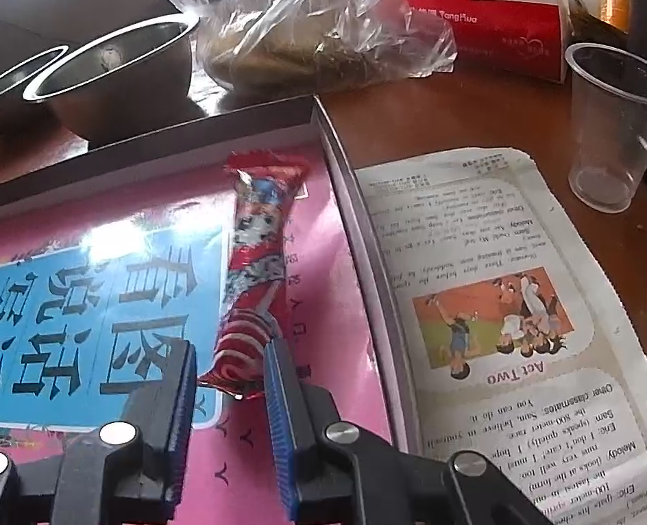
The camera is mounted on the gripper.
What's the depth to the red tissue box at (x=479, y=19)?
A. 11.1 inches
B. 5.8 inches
A

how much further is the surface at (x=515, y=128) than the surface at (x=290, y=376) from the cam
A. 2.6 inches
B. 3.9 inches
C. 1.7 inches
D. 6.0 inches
D

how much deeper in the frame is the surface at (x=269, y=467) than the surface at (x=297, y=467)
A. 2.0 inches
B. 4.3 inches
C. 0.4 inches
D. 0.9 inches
A

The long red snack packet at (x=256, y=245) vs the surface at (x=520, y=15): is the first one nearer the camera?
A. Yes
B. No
A

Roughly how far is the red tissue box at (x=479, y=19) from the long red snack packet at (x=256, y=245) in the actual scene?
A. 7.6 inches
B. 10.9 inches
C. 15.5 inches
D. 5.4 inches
B

